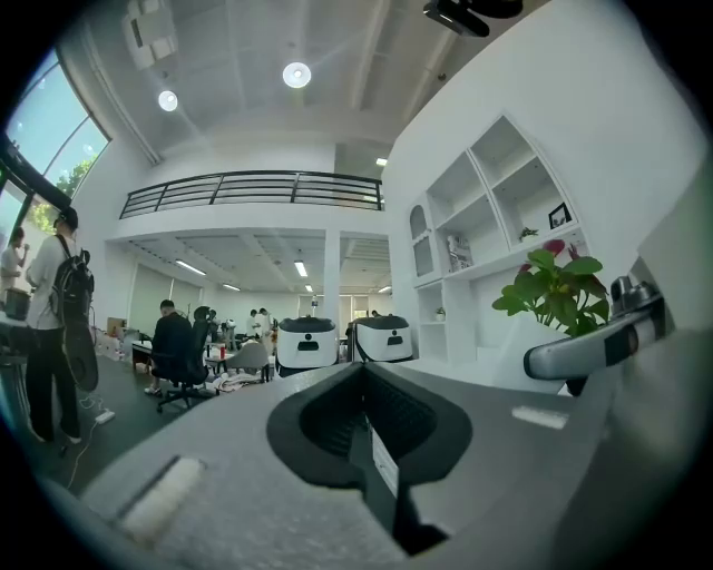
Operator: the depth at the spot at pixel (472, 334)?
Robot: 874 millimetres.
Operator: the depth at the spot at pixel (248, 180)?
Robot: 2433 millimetres.
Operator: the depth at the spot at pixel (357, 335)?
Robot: 1632 millimetres.
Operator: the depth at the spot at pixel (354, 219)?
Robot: 2455 millimetres.
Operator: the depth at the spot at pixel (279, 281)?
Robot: 4723 millimetres.
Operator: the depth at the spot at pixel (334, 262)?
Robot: 2284 millimetres.
